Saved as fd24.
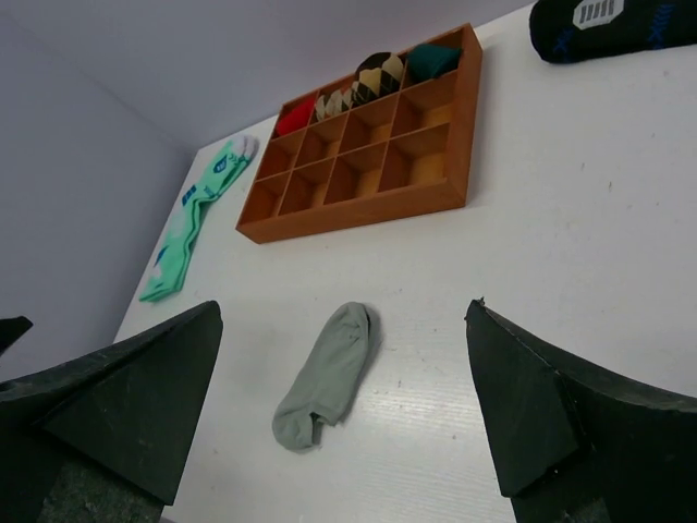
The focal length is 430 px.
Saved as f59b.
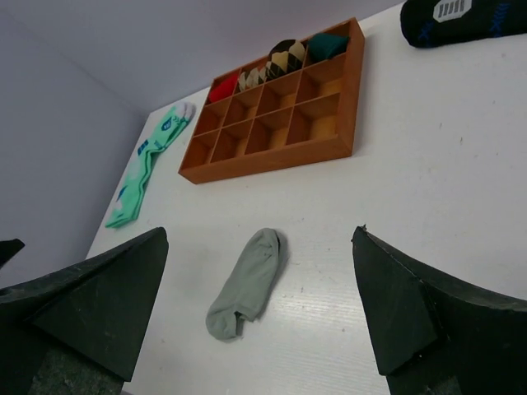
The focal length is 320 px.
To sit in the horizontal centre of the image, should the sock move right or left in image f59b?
Right.
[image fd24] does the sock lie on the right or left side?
Left.
